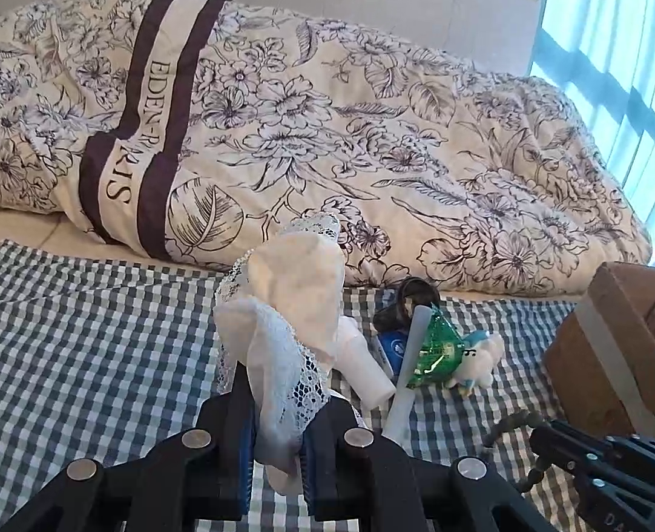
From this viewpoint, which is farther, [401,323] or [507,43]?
[507,43]

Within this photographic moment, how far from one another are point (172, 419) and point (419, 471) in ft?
0.883

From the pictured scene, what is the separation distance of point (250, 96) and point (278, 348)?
591mm

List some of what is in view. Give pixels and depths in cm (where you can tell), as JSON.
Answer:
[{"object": "white lace cloth", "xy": [287, 306]}, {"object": "checked cloth", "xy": [45, 342], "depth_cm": 29.3}, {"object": "floral duvet", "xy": [287, 124], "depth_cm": 57.6}]

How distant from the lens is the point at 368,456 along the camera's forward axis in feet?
0.244

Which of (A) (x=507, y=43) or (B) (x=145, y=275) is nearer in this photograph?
(B) (x=145, y=275)

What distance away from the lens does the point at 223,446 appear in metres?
0.076

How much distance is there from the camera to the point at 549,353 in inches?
15.36

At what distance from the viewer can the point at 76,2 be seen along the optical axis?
501mm

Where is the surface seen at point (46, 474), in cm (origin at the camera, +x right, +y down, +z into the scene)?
(-21.6, 16.9, 19.9)

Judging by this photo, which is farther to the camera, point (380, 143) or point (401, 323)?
point (380, 143)

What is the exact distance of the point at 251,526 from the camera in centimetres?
22.1

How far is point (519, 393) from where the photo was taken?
1.201ft

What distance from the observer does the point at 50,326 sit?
30.9cm

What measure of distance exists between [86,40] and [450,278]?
74.1cm

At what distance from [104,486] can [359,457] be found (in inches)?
2.22

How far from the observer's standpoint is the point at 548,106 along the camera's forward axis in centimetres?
64.1

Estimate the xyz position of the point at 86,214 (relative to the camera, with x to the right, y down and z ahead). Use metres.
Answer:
(-0.297, -0.067, 0.393)
